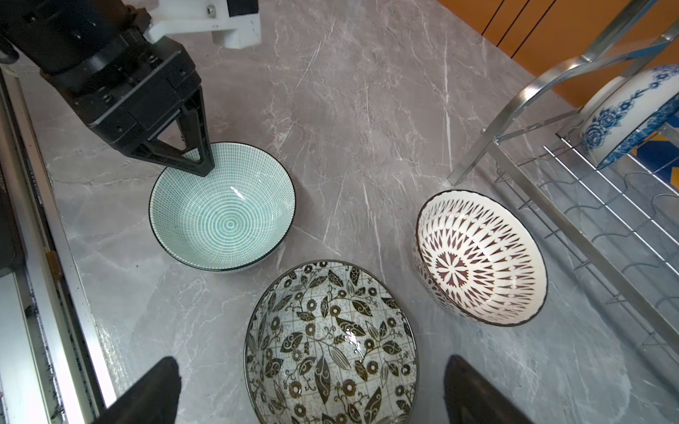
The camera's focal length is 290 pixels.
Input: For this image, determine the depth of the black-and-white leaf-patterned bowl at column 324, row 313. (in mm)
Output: 247mm
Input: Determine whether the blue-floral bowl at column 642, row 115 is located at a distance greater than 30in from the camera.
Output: no
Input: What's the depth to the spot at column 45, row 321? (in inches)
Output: 8.0in
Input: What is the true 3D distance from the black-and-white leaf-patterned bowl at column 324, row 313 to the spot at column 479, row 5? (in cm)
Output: 63.5cm
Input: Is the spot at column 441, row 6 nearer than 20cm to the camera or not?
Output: no
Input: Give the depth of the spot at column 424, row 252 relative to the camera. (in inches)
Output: 11.6in
